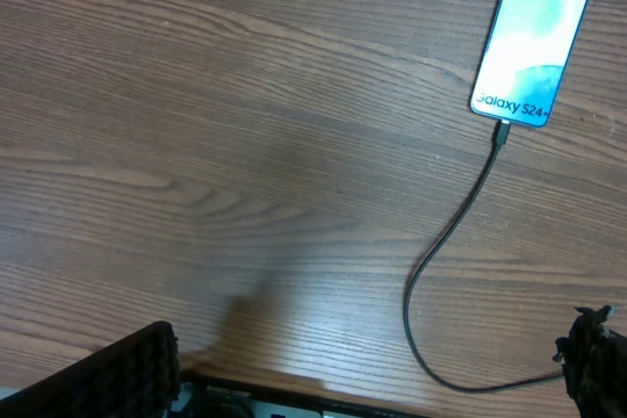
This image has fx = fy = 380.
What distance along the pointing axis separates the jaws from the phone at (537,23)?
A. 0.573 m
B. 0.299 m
B
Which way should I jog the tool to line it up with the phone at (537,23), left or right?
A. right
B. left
A
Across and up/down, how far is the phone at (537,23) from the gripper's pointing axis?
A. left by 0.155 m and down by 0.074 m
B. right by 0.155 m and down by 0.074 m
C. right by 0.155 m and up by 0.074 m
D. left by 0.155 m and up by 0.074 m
C
